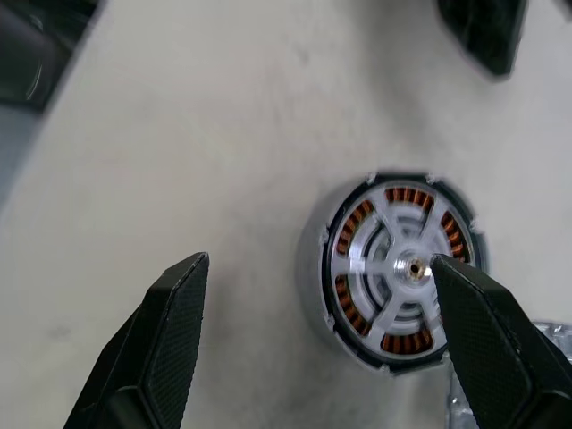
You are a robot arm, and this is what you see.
[request] Estimate the true distance between the spot at pixel (281,300) and the spoked rotor @ (399,269).
[reply] Approx. 5.0 centimeters
[request] Depth of the spot at pixel (191,230) from the viewer?
[reply] Approx. 14.1 centimeters
[request] Report the depth value at the spoked rotor @ (399,269).
[reply] Approx. 14.2 centimeters
[request] Compute the depth of the spot at pixel (22,175) in camera coordinates.
[reply] Approx. 12.4 centimeters
[request] what depth is the spot at pixel (447,191) at
[reply] Approx. 15.4 centimeters
[request] Work out how far the spot at pixel (281,300) is from the camera's viewpoint.
[reply] Approx. 14.9 centimeters
